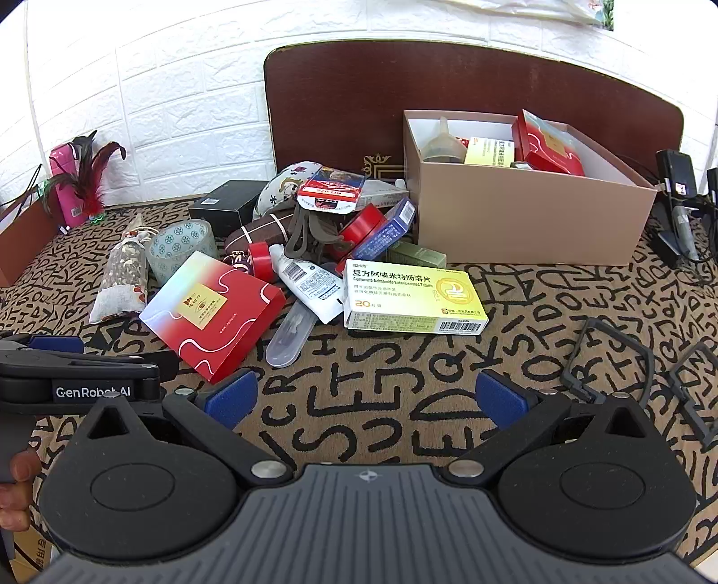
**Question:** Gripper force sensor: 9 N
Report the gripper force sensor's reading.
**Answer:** 9 N

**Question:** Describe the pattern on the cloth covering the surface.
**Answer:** The cloth has black letter shapes scattered over a brown background.

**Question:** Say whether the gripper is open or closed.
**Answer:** It is open.

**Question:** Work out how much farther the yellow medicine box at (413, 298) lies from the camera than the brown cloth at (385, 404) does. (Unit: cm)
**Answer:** 4

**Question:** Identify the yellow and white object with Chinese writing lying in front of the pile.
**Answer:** It is a box of medicine tablets.

